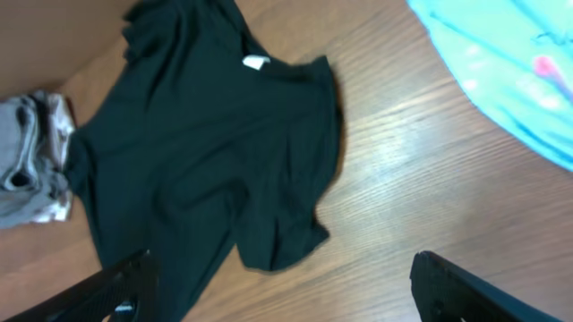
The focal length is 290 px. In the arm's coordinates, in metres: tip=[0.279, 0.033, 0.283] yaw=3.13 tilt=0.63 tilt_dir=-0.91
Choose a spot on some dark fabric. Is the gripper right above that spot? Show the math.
Dark fabric: pixel (203, 150)
Spot straight below the gripper: (382, 200)
Offset right in the image: about -0.283 m
Offset up in the image: about 0.071 m
Image right, in the arm's axes = (cos(yaw), sin(yaw)) = (cos(3.13), sin(3.13)) = (-1.000, 0.012)
Image up, in the arm's axes = (-sin(yaw), cos(yaw)) = (-0.012, -1.000)
Move = offset right * image right + offset up * image up = -0.283 * (-1.000, 0.012) + 0.071 * (-0.012, -1.000) = (0.282, -0.074) m
Target = tip + move = (0.279, 0.033) + (0.282, -0.074) = (0.561, -0.041) m
Length of the move = sqrt(0.282^2 + (-0.074)^2) = 0.292 m
Lined up (within 0.02 m)? 0.292 >= 0.02, so no
